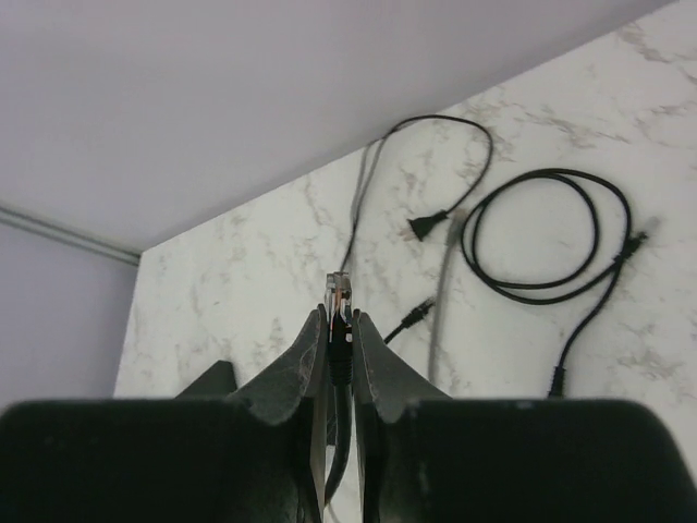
How far does pixel (450, 345) lie from the point of view of this shot (cm)? Roughly is fine. Write numbers in words.
Forty-three centimetres.

what is distance of pixel (361, 209) to the camera
(in cm) Roughly is fine. Write numbers in words.
Fifty-six centimetres.

Tell me how far it is between pixel (58, 141) and pixel (105, 40). (in cm) Roughly is fine. Write numbers in words.
Twenty-two centimetres.

Which lies at the greater depth: pixel (105, 40) or pixel (122, 187)?
Pixel (122, 187).

Find the distance between pixel (417, 442) and the camera. (in cm) Roughly is fine. Write numbers in words.
Three centimetres.

what is distance of pixel (35, 251) to the camera
(in cm) Roughly is fine. Write numbers in words.
Eighty centimetres.

